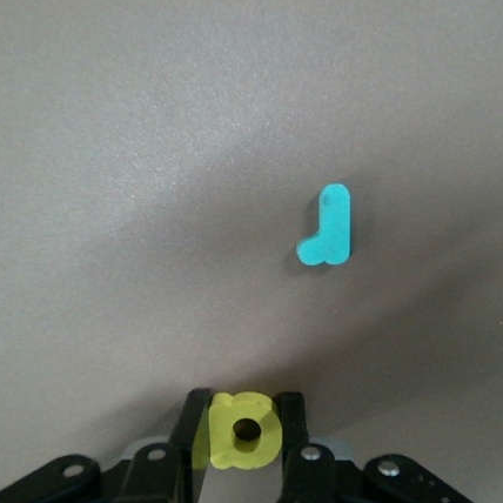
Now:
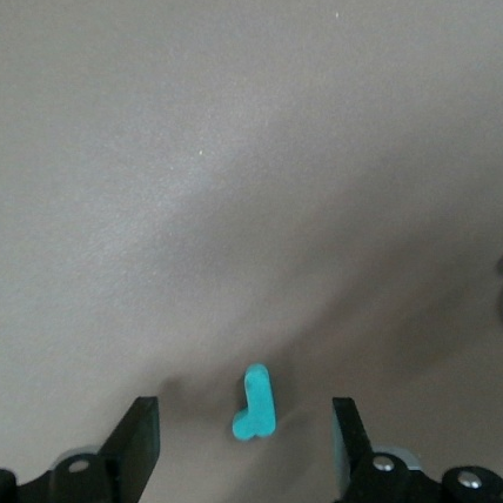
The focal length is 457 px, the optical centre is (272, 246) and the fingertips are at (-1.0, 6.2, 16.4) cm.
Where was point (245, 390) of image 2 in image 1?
[320, 208]
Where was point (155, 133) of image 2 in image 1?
out of view
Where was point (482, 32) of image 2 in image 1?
out of view
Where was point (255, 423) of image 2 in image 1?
[326, 249]
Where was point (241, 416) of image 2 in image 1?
[311, 239]
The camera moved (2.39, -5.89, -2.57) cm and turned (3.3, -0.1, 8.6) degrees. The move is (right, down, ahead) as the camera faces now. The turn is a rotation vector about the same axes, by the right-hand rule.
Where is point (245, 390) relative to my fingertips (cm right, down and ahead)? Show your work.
Match in image 1: (320, 208)
Lens distortion: small
With the camera's turn undone = (320, 208) rotated by (-3.3, 0.1, -8.6) degrees = (316, 228)
Parallax in y = 228 − 390 = -162 px
Pixels from centre = 228 − 246 = -18 px
Depth = (focal length × move down − pixels from centre × move ahead) / parallax = (457 × (-5.89) − (-18) × (-2.57)) / (-162) = (-2691.73 − 46.26) / (-162) = -2737.99 / (-162) = 16.9 cm
Right of the camera = (x − centre x) × depth / focal length = (245 − 272) × 16.9 / 457 = -1.0 cm
Down from the camera = (y − centre y) × depth / focal length = (390 − 246) × 16.9 / 457 = 5.3 cm
From the fingertips = (right, down, depth) − fingertips = (-1.0, 5.3, 16.9) − (-1.0, 6.2, 16.4) = (0.0, -0.9, 0.5) cm
Would closing now pinch that exact spot? maybe
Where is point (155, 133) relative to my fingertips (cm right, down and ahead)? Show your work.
Match in image 1: out of view, so can't triangulate
Estimated depth ≈ 16.8 cm
Right of the camera = (x − centre x) × depth / focal length = (155 − 272) × 16.8 / 457 = -4.3 cm
Down from the camera = (y − centre y) × depth / focal length = (133 − 246) × 16.8 / 457 = -4.2 cm
From the fingertips = (right, down, depth) − fingertips = (-4.3, -4.2, 16.8) − (-1.0, 6.2, 16.4) = (-3.3, -10.4, 0.4) cm
Would closing now pinch that exact spot? no
